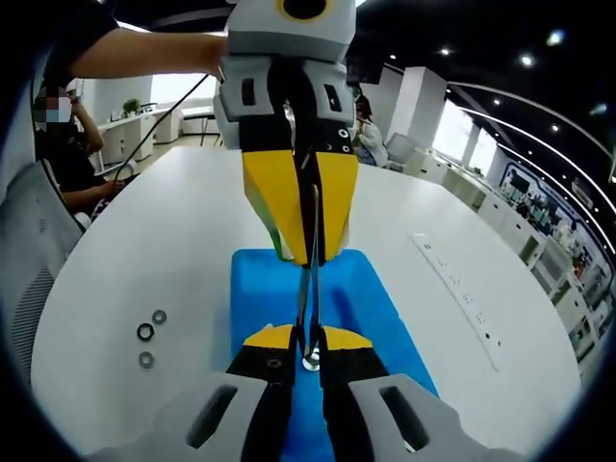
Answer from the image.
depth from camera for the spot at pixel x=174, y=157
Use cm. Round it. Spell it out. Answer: forty-five centimetres
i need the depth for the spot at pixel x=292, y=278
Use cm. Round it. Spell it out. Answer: nineteen centimetres
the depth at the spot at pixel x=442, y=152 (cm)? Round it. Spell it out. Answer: three hundred ninety-four centimetres
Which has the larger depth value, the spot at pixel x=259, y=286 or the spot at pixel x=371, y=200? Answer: the spot at pixel x=371, y=200
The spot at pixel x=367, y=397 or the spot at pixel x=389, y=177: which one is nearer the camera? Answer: the spot at pixel x=367, y=397
